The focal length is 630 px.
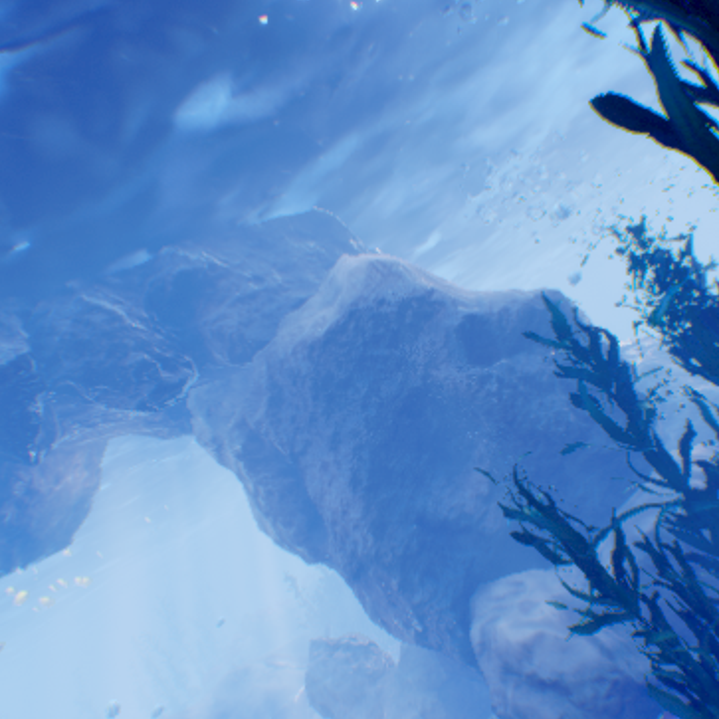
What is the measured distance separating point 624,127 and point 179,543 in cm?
7566

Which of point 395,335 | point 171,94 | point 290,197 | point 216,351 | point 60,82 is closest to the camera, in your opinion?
point 60,82

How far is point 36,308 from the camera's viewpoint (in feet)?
41.2

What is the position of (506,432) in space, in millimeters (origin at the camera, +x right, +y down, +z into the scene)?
(2809, 1421, 11846)

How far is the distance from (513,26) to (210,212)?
807 cm

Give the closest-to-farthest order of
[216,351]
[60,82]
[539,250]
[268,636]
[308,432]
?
[60,82]
[308,432]
[216,351]
[268,636]
[539,250]

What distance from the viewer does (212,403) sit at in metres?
15.4

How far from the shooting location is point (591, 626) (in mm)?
4941

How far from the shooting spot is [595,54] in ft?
63.3

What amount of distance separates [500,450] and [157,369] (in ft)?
22.8

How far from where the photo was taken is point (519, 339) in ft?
39.0

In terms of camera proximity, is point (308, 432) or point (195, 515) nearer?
point (308, 432)

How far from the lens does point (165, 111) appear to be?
1034 centimetres

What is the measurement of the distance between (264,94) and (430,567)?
933cm

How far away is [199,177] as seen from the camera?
40.7 feet

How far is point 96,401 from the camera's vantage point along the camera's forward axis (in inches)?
520

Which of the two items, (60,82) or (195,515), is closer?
(60,82)

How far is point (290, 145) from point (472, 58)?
4.96 metres

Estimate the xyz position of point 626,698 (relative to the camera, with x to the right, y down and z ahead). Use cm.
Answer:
(400, 506, 893)

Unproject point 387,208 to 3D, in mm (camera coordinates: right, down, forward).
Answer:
(910, -4584, 19909)

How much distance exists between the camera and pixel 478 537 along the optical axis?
1230 cm

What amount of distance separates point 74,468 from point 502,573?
10290 millimetres

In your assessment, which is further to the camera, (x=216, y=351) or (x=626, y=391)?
(x=216, y=351)
